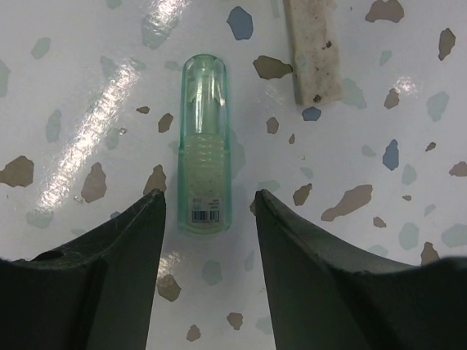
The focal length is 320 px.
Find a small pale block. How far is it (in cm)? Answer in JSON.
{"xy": [309, 2], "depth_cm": 14.4}
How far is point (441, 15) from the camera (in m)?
0.160
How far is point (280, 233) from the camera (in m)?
0.098
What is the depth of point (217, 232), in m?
0.170
